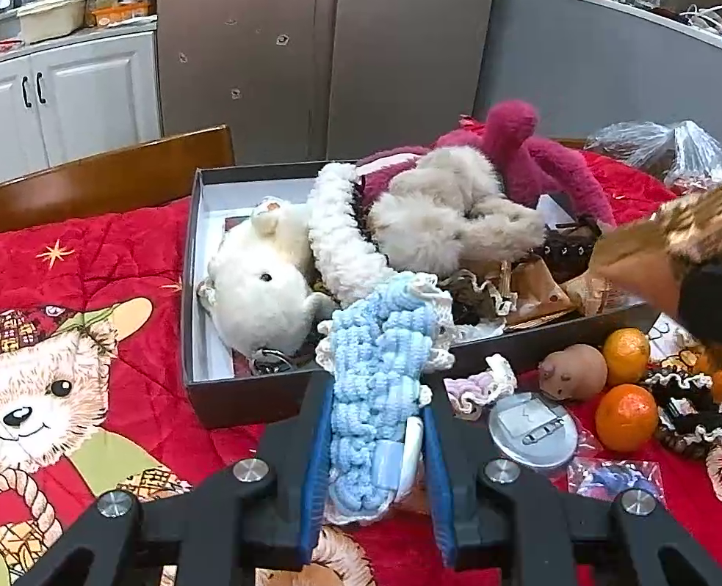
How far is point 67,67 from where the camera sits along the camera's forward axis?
1.10 m

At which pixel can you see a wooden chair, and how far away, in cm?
(83,188), 44.8 cm

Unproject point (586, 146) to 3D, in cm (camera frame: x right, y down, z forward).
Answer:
(36.5, -23.4, 63.7)

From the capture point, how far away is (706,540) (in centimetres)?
16.7

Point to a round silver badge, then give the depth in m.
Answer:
[532, 430], 0.225 m

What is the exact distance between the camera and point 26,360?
22.7cm

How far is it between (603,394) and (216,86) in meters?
1.07

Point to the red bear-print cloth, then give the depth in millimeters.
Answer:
(17, 287), 270 millimeters

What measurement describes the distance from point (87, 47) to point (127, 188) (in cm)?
108.8

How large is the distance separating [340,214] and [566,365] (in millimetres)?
152

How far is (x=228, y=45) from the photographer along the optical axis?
3.061 ft

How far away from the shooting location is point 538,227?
22.0 centimetres

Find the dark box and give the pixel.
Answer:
(237, 389)

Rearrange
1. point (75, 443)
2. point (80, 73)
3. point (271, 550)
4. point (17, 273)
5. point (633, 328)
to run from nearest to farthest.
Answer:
point (271, 550), point (75, 443), point (633, 328), point (17, 273), point (80, 73)

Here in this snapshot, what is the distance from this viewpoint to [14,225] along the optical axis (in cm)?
41.6

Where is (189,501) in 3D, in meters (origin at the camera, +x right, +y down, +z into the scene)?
(-0.031, 0.039, 0.072)

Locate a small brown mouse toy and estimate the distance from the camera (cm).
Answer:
(571, 371), 22.9 cm

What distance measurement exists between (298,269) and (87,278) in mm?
174

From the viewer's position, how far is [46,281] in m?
0.28

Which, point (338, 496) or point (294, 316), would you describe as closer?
point (338, 496)

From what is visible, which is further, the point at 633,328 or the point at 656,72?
the point at 656,72

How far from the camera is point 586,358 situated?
23.3 centimetres
